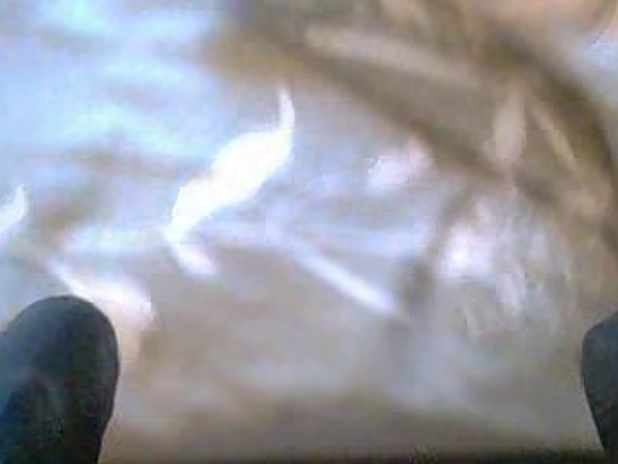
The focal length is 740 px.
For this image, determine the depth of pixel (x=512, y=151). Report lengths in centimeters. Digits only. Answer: 27.4
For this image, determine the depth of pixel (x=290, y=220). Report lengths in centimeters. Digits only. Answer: 27.0
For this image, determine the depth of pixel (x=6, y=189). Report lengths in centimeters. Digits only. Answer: 25.9
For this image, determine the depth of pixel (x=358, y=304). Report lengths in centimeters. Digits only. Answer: 26.9
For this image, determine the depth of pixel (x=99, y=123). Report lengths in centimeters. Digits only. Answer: 26.9
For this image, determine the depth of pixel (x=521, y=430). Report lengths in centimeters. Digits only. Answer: 27.9
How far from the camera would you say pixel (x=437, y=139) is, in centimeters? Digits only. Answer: 27.9
